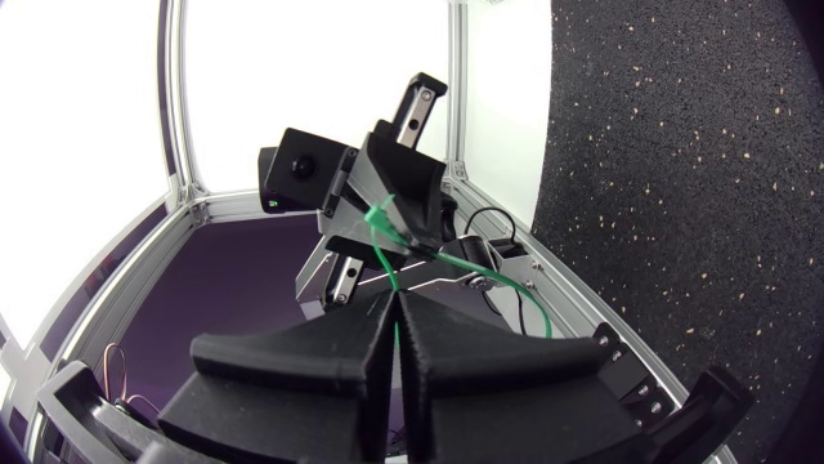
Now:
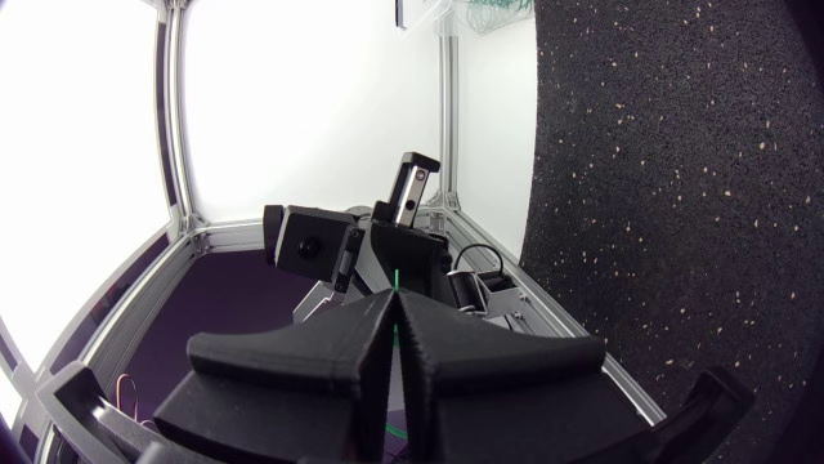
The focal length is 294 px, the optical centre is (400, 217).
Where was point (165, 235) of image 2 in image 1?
[163, 205]
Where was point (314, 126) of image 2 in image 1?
[319, 92]
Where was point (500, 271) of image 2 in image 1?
[511, 238]
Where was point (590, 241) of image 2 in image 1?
[607, 205]
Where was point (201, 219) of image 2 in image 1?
[200, 189]
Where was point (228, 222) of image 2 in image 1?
[228, 191]
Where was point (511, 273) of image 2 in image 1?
[523, 241]
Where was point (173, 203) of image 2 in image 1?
[172, 172]
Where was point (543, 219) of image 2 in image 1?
[558, 184]
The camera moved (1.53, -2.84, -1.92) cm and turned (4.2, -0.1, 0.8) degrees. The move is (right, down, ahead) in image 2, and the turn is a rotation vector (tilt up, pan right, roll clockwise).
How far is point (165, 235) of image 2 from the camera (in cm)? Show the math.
In image 1: (163, 205)
Lens distortion: too large to triangulate
Depth ~ 60.9 cm
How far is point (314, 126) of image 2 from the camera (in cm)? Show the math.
In image 1: (319, 92)
Lens distortion: too large to triangulate
Depth ~ 72.1 cm
